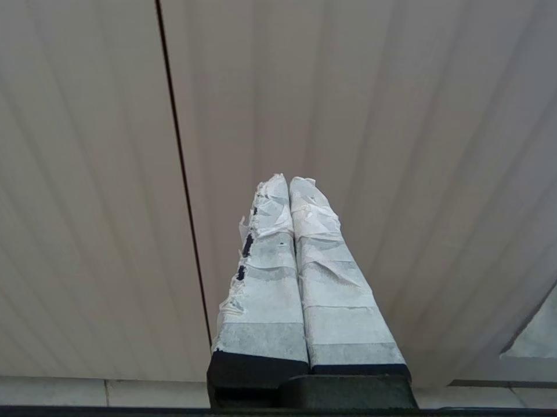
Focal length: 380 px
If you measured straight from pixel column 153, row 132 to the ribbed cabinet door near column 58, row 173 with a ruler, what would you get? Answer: ~0.095 m
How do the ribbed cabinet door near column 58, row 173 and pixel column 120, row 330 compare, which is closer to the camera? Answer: The ribbed cabinet door near column 58, row 173
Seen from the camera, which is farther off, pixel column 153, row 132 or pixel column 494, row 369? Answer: Pixel column 494, row 369
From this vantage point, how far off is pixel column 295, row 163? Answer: ~0.312 m
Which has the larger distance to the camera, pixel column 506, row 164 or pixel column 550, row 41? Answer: Pixel column 506, row 164
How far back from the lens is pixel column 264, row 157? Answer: ~0.306 m
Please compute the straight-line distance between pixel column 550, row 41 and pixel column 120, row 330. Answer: ~0.532 m
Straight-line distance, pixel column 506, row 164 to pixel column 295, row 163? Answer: ~0.176 m
